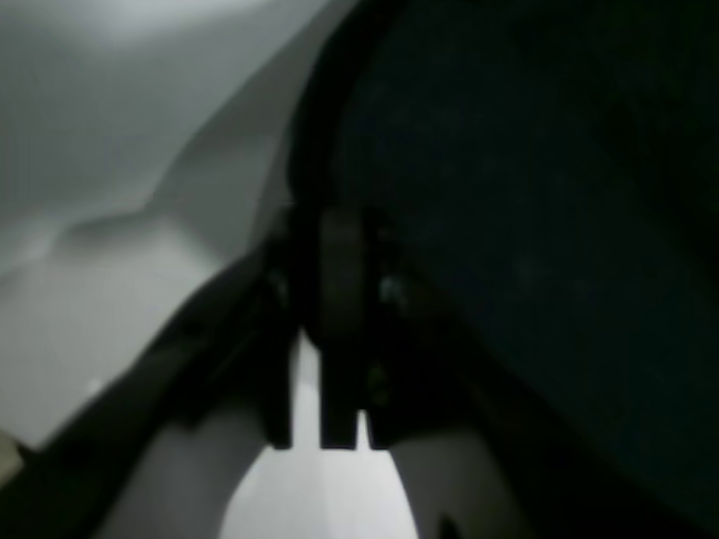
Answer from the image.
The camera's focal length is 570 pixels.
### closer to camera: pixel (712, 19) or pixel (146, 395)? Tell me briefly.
Pixel (146, 395), I think.

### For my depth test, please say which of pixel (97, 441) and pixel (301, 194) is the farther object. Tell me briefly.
Probably pixel (301, 194).

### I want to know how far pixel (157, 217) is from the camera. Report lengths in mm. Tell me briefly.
134 mm or so.

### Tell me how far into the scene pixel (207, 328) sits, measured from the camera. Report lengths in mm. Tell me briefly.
Estimated at 82 mm.

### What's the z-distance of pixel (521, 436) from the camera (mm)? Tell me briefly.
66 mm or so.

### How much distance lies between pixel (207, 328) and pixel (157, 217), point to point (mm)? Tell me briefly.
About 63 mm, straight-line.

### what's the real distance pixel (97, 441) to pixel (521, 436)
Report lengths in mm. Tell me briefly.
About 47 mm apart.

